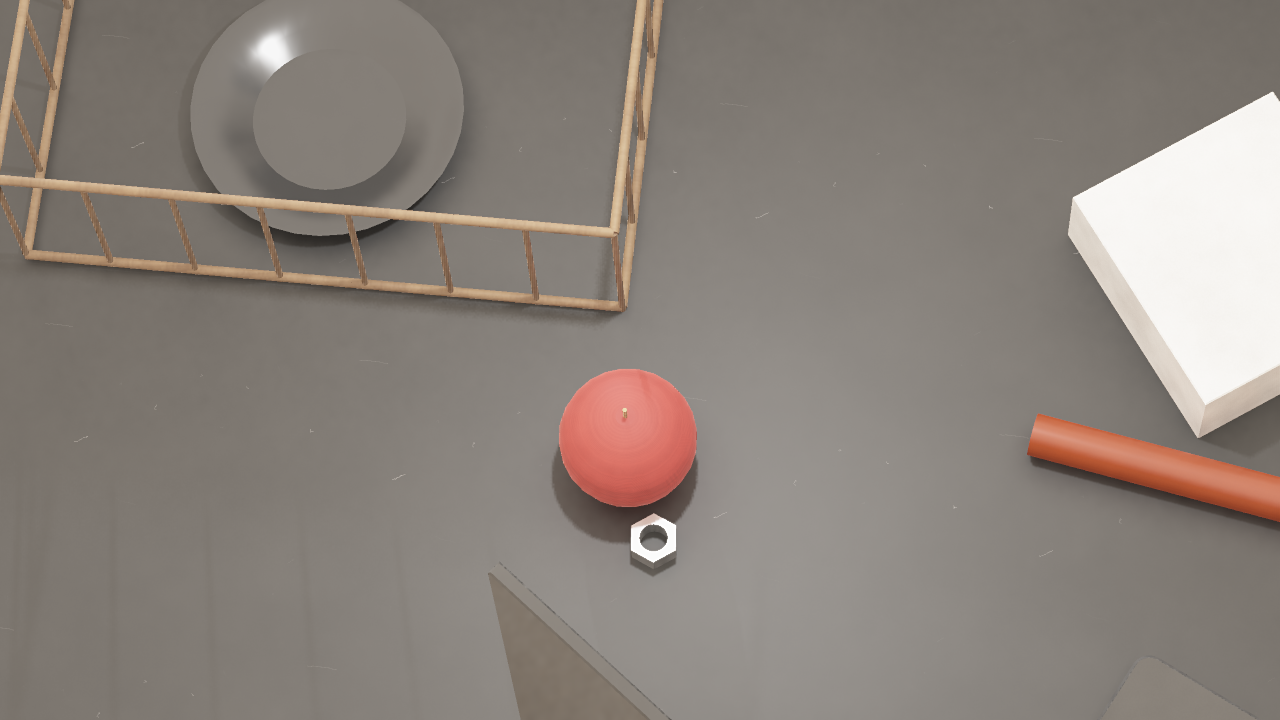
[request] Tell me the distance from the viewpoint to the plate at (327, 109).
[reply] 2.70 meters
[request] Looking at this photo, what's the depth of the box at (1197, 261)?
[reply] 2.59 meters
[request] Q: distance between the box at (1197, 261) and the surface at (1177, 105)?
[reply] 0.14 meters
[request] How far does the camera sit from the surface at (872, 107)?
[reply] 2.69 meters
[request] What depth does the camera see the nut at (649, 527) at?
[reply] 2.59 meters
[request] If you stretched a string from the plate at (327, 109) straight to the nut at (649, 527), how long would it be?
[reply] 0.33 meters
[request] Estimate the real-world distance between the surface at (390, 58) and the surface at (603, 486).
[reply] 0.32 meters
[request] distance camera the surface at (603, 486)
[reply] 2.56 meters
